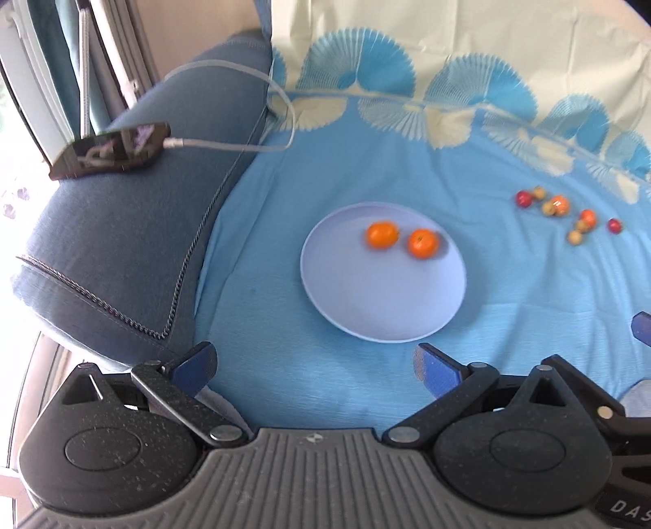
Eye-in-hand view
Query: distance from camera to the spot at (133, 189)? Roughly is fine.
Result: 263 mm
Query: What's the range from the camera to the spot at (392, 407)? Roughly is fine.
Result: 278 mm
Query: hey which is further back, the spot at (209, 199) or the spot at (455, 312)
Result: The spot at (209, 199)
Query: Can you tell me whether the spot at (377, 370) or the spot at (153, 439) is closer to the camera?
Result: The spot at (153, 439)
